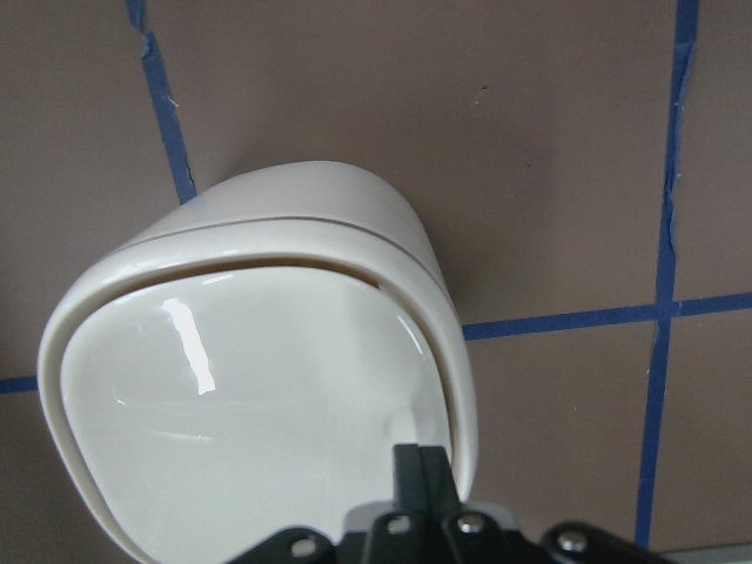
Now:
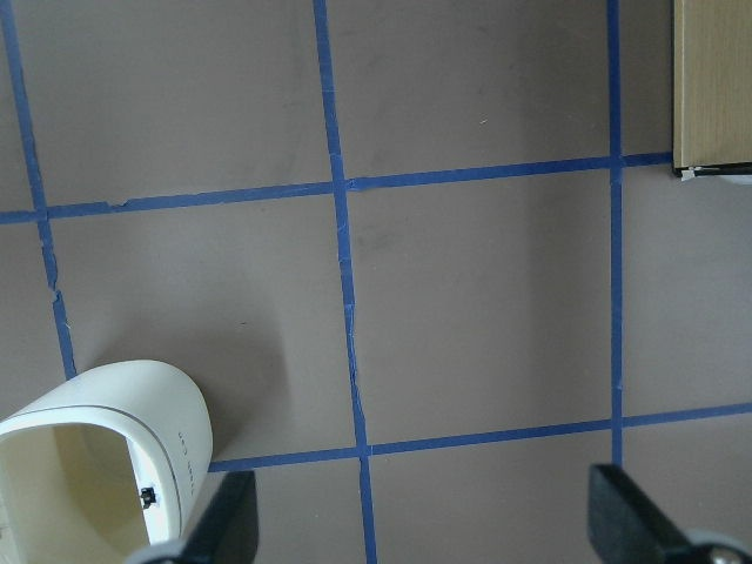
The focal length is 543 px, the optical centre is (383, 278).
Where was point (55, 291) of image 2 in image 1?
[145, 36]
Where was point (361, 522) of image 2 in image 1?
[643, 417]
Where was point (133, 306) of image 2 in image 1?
[287, 60]
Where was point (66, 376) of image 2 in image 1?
[179, 195]
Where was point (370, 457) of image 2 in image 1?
[675, 320]
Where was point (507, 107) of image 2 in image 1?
out of view
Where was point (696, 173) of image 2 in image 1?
out of view
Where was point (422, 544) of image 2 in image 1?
[729, 446]
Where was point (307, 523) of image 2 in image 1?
[560, 420]
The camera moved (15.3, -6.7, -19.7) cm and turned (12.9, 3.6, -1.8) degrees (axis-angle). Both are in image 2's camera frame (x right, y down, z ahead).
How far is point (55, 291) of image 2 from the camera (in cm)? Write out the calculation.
Match in image 1: (145, 36)
Lens distortion: small
Corrected for the turn = (145, 36) rotated by (-12.9, -3.6, 1.8) degrees = (128, 159)
Disparity in y = 159 − 291 = -132 px
Pixels from centre = 159 − 278 = -119 px
Depth = (focal length × move down − pixels from centre × move ahead) ÷ disparity = (543 × (-6.7) − (-119) × (-19.7)) ÷ (-132) = (-3638.1 − 2344.3) ÷ (-132) = -5982.4 ÷ (-132) = 45.3 cm
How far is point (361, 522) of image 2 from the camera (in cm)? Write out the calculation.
Match in image 1: (643, 417)
Lens distortion: small
Corrected for the turn = (643, 417) rotated by (-12.9, -3.6, 1.8) degrees = (616, 560)
Disparity in x = 616 − 361 = 255 px
Pixels from centre = 616 − 383 = 233 px
Depth = (focal length × move right − pixels from centre × move ahead) ÷ disparity = (543 × 15.3 − 233 × (-19.7)) ÷ 255 = (8307.9 − (-4590.1)) ÷ 255 = 12898 ÷ 255 = 50.6 cm
